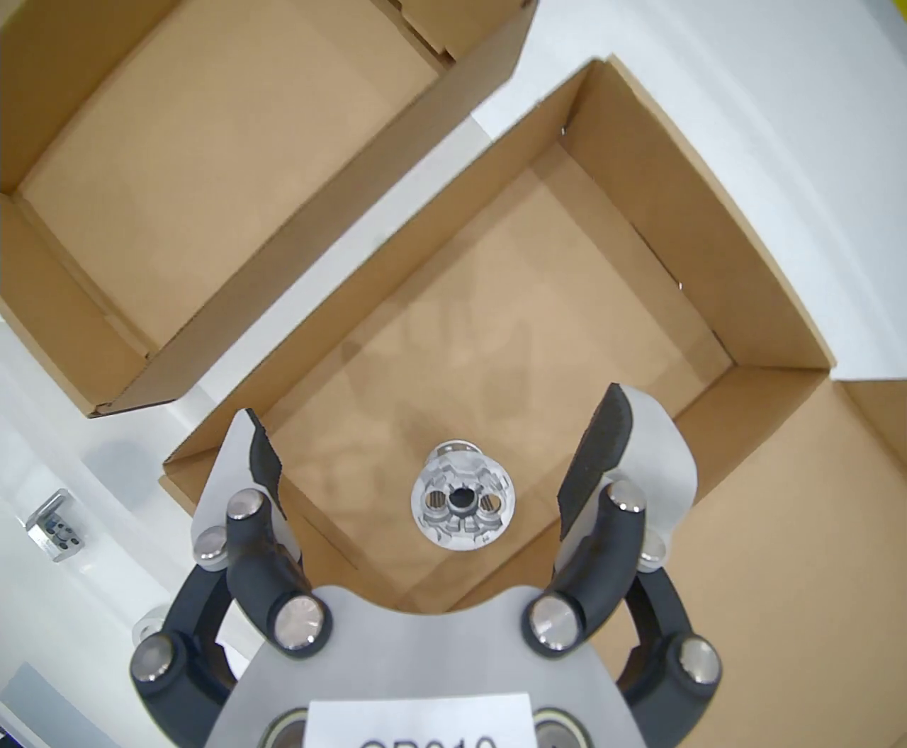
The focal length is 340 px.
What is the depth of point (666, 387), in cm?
23.4
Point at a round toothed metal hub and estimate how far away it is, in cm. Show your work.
Location: (464, 499)
Endpoints: (419, 476), (509, 521)
Size in the image = sqrt((509 - 419)**2 + (521 - 476)**2) = 101 px
True size ~ 5.7 cm
Depth = focal length * true size / size in the image = 340 * 5.7 / 101 = 19.2 cm
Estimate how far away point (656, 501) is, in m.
0.081
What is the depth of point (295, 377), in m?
0.222
